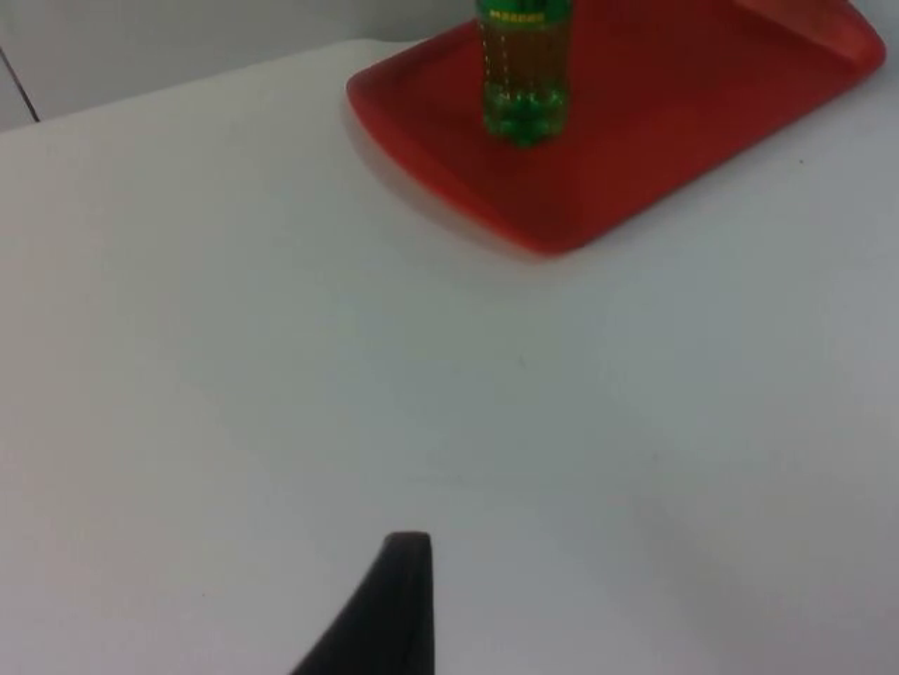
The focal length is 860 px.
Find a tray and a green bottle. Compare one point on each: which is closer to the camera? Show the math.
Tray: pixel (681, 83), depth ≈ 67.1 cm
Green bottle: pixel (526, 34), depth ≈ 56.4 cm
Depths: 56.4 < 67.1
Closer to the camera: green bottle
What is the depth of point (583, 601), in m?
0.409
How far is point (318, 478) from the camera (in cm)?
46.2
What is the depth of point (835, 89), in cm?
64.3
